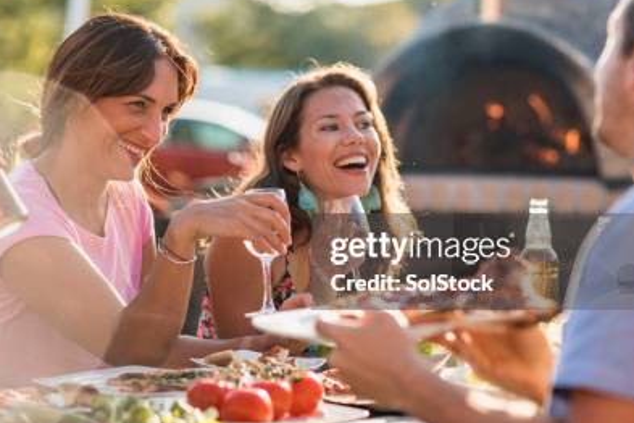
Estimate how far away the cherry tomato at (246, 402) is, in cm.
284.8
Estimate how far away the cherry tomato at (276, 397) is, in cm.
291.0
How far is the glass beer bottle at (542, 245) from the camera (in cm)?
325.4
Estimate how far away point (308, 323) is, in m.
2.45
